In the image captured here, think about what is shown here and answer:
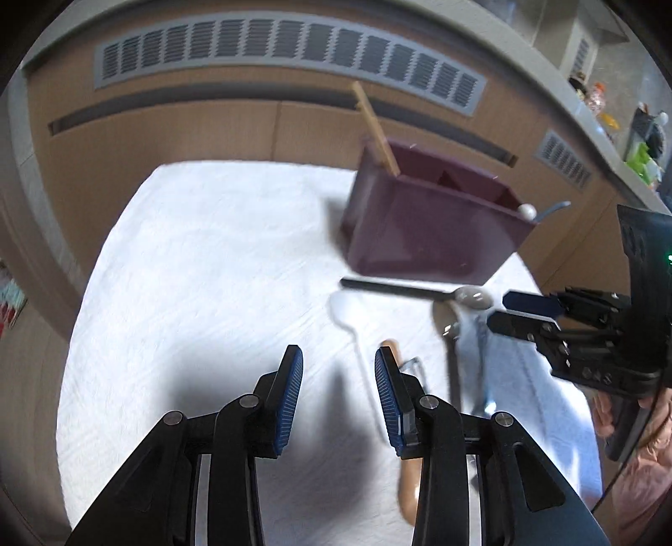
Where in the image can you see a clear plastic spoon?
[353, 331]

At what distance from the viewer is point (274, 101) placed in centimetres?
27.8

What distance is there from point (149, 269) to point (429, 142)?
16.31 inches

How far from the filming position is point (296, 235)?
250mm

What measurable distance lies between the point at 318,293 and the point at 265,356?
0.070 meters

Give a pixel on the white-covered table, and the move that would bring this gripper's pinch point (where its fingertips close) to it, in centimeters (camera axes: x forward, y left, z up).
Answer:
(201, 269), offset (6.8, 11.5, 4.7)

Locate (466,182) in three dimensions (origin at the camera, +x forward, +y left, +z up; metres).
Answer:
(0.243, -0.143, 0.111)

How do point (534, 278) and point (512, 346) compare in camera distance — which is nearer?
point (512, 346)

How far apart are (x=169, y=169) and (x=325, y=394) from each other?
34.8 cm

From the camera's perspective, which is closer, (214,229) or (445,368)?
(445,368)

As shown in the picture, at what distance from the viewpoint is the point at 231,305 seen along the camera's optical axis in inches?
7.31

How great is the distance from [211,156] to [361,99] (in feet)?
0.815

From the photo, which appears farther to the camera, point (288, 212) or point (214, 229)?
point (288, 212)

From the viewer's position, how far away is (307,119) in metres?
0.306

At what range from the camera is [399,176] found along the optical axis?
0.525 ft

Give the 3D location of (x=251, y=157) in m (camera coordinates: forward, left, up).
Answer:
(0.335, 0.127, 0.188)

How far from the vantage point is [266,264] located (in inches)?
8.61

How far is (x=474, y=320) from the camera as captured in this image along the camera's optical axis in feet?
0.773

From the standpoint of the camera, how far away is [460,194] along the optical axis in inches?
6.67
